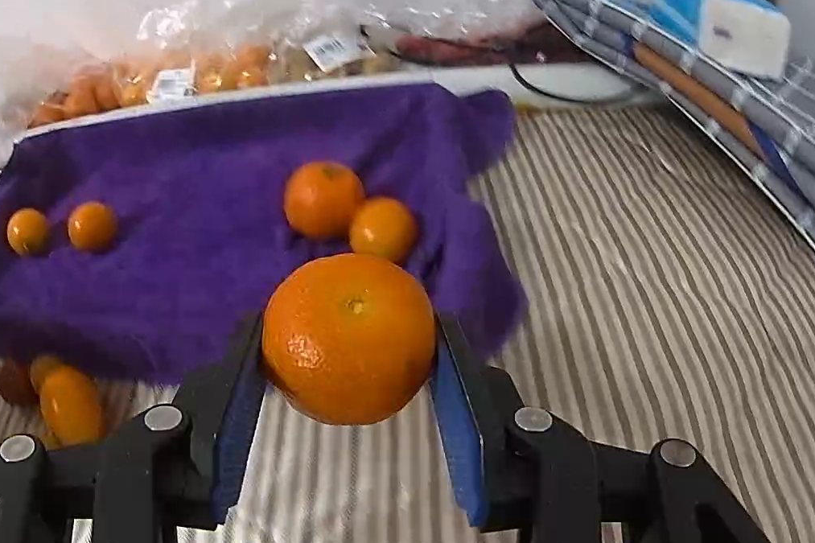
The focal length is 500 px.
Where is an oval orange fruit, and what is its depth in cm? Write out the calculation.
Pixel: (348, 328)
Edges: (262, 339), (434, 339)
Size in pixels = 434 - 262 = 172 px
True size ≈ 3.7 cm
Distance = focal length * true size / size in pixels = 500 * 3.7 / 172 = 10.8 cm
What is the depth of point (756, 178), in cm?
22.3
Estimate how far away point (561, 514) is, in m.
0.053
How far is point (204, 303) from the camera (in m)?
0.248
